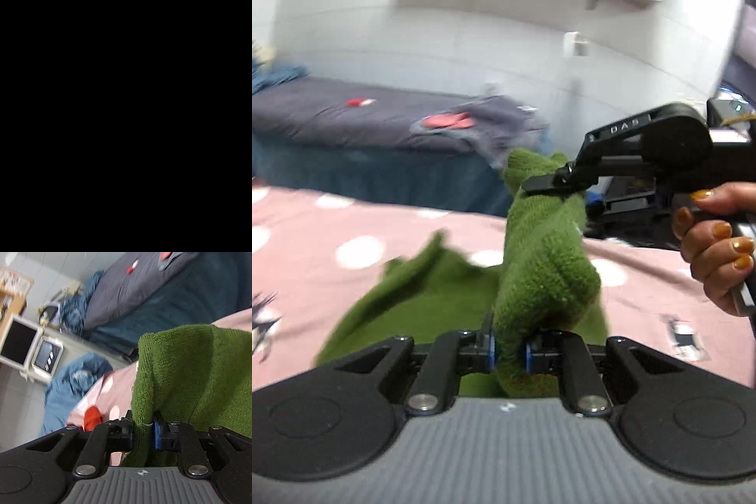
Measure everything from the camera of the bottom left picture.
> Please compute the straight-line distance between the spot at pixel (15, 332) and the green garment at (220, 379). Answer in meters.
About 1.405 meters apart.
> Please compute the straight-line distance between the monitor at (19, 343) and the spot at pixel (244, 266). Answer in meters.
About 1.390 meters apart.
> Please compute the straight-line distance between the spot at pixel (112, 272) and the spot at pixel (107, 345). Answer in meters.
About 0.659 meters apart.
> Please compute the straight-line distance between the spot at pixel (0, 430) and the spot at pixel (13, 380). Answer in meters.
About 0.472 meters apart.
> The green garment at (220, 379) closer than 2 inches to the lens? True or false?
False.
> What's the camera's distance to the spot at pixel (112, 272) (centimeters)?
Looks like 149.7 centimeters.
